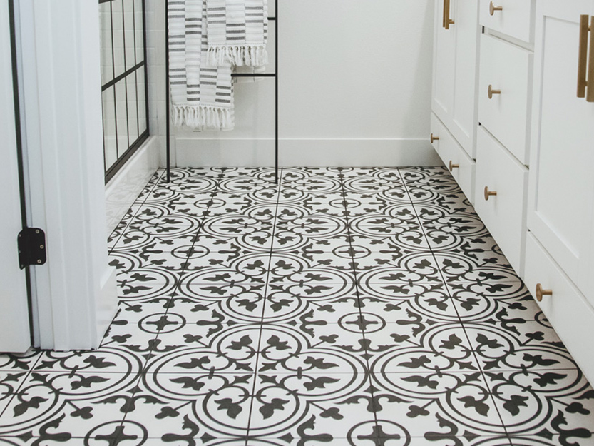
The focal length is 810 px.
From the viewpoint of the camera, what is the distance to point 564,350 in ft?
6.65

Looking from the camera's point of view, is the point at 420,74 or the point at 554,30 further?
the point at 420,74

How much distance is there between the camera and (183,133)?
12.4 ft

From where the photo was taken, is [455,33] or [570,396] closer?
[570,396]

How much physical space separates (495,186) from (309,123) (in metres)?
1.49

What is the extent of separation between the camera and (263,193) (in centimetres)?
340

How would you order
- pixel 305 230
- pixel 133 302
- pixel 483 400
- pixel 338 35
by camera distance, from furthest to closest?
1. pixel 338 35
2. pixel 305 230
3. pixel 133 302
4. pixel 483 400

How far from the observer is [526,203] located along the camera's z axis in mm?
2145

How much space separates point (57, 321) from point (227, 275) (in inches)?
25.2

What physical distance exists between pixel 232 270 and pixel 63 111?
859 millimetres

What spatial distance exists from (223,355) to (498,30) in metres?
1.27

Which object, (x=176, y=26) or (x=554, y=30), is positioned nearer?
(x=554, y=30)

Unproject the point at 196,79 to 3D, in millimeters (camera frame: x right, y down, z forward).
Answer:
(-431, -615, 3485)

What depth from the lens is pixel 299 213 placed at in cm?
313

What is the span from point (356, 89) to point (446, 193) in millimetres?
720

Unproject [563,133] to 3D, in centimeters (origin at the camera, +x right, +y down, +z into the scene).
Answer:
(60, -20, 182)

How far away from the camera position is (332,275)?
100 inches

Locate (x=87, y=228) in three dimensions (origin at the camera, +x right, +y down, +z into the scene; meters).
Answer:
(-0.51, 0.01, 1.99)

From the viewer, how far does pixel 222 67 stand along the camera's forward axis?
3461 millimetres

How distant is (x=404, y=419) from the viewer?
172 cm

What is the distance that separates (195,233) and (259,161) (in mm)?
980

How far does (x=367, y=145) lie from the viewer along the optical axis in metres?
3.83

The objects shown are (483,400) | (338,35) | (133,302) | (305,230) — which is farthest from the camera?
(338,35)
